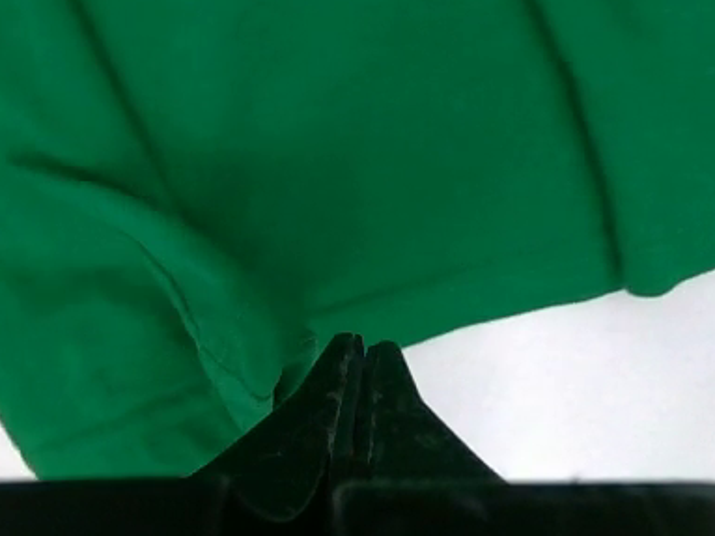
Operator: I want to know how far the spot at pixel <598, 36> is from the camera. Give it in millimetres. Tell me briefly.
Robot: Close to 173 millimeters.
Operator: Please report the distance between the lens and the spot at pixel <234, 36>. Give it in millimetres. Tell me briefly.
Robot: Maybe 175 millimeters.
Operator: At what distance from the camera does the spot at pixel <176, 434> appear? Give it in millimetres. Answer in a sentence.
Robot: That's 221 millimeters.
Operator: Report the depth value at the spot at pixel <316, 238>. Give it in millimetres. Tell me briefly.
Robot: Depth: 201 millimeters.
Operator: Which is the far one, the spot at pixel <519, 387> or the spot at pixel <154, 182>? Answer in a sentence.
Robot: The spot at pixel <519, 387> is more distant.
Operator: What distance is there between the spot at pixel <154, 182> and the spot at pixel <598, 36>? Give it in millimetres. Answer in a sentence.
Robot: I'd say 118 millimeters.
Operator: Find the distance between the spot at pixel <12, 327> and the camera. Give it in millimetres. Answer in a sentence.
Robot: That's 210 millimeters.
